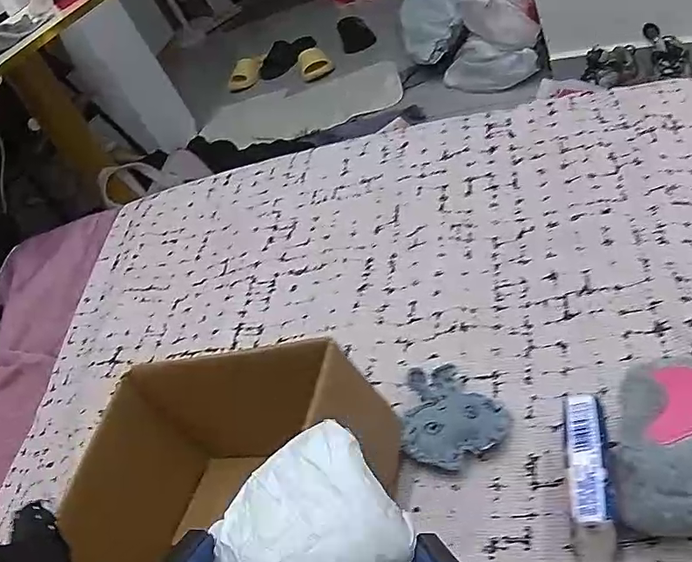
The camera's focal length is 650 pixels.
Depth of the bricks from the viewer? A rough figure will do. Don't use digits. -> no bricks visible
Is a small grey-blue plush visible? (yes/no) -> yes
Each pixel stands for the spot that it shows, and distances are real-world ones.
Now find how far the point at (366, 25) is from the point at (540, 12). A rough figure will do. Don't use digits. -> eighty-five centimetres
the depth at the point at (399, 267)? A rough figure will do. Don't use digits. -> fifty-one centimetres
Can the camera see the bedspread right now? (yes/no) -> yes
